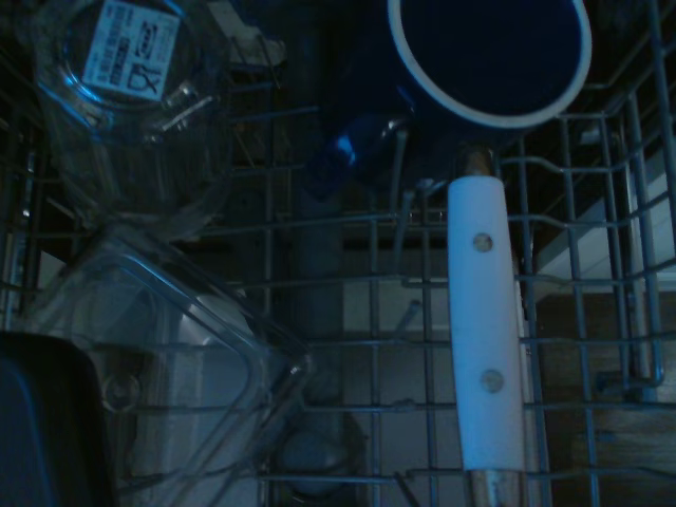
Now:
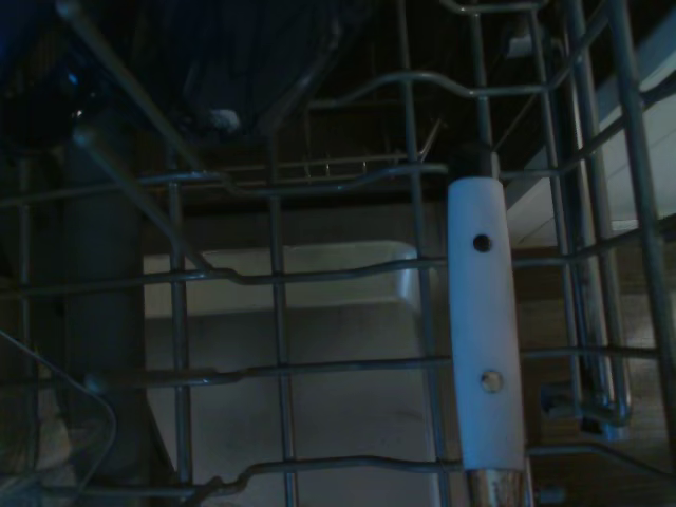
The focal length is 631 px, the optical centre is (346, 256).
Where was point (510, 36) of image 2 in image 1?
[582, 130]
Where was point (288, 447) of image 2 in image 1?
[434, 394]
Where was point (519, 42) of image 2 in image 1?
[588, 135]
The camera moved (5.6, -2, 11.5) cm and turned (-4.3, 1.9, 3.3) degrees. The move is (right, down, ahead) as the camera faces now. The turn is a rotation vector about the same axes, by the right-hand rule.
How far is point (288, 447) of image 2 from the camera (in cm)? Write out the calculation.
Match in image 1: (434, 394)
Lens distortion: small
With the camera's turn undone = (434, 394) rotated by (4.3, -1.9, -3.3) degrees = (418, 340)
Shift in x = 418 − 288 = 130 px
Pixels from centre = 418 − 346 = 72 px
Depth = (focal length × move right − pixels from centre × move ahead) ÷ shift = (631 × 5.6 − 72 × 11.5) ÷ 130 = (3533.6 − 828) ÷ 130 = 2705.6 ÷ 130 = 20.8 cm
